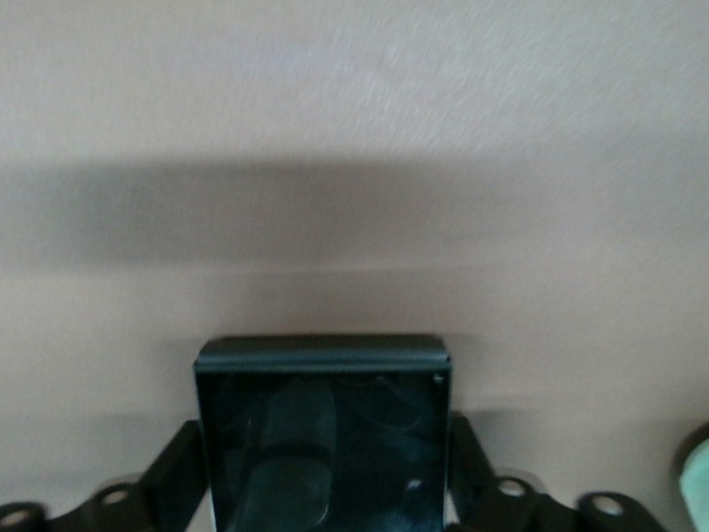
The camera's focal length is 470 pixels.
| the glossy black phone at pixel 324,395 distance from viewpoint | 12.5 cm |
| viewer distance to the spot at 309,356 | 12.4 cm |
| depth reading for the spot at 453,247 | 13.1 cm |
